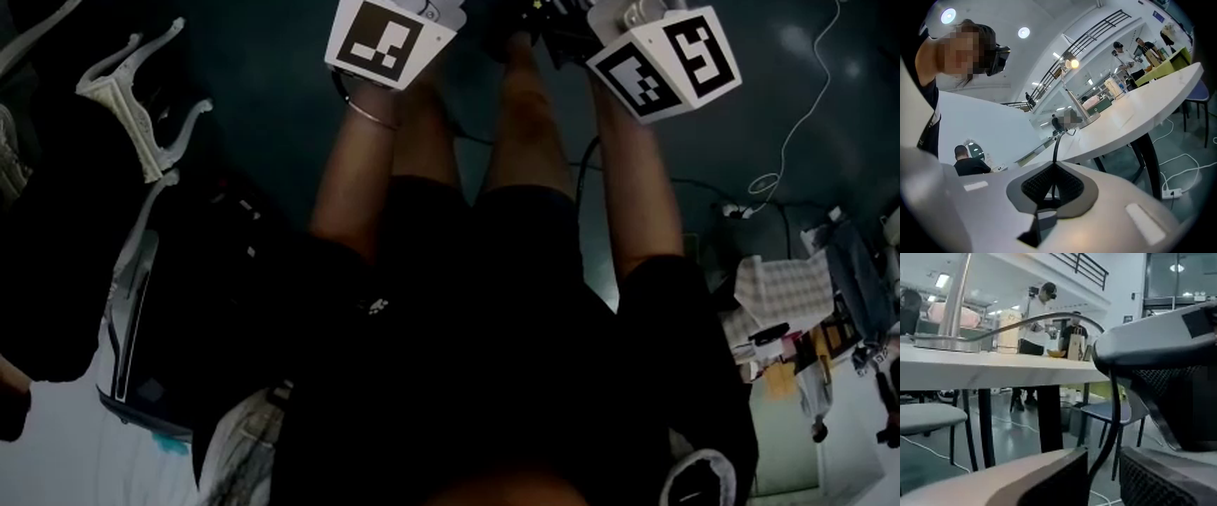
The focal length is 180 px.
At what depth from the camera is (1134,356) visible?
0.106 meters

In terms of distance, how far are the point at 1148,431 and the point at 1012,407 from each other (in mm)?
1753

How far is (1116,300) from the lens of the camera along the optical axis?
4884 millimetres

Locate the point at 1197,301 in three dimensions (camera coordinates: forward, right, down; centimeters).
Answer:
(343.3, 339.0, -194.8)

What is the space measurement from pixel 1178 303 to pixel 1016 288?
432.0 centimetres

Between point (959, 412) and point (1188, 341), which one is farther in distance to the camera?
point (959, 412)

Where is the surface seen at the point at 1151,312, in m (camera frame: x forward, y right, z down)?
(4.370, 2.513, -1.862)

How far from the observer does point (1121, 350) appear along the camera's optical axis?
109 millimetres

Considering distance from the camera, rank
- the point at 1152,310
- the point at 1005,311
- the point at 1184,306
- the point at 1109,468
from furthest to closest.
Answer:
the point at 1152,310 > the point at 1184,306 > the point at 1109,468 > the point at 1005,311

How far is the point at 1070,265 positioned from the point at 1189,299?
322.4 cm

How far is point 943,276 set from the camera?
3612 millimetres

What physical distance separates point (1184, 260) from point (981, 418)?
18.762 feet

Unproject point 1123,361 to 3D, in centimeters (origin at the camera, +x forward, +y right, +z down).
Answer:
(11.0, 4.1, -1.1)

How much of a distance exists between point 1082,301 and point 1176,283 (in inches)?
105.15

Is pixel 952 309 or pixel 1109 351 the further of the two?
pixel 952 309

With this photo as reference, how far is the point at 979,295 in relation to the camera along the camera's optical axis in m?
2.895

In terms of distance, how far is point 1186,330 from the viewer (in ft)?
0.295

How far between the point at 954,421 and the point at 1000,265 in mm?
3361

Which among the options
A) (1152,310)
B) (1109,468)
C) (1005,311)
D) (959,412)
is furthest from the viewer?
(1152,310)

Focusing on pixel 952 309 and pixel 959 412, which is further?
pixel 959 412

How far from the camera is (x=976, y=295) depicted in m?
2.871

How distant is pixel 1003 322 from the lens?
72.1 centimetres

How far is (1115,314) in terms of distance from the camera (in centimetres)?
492.8
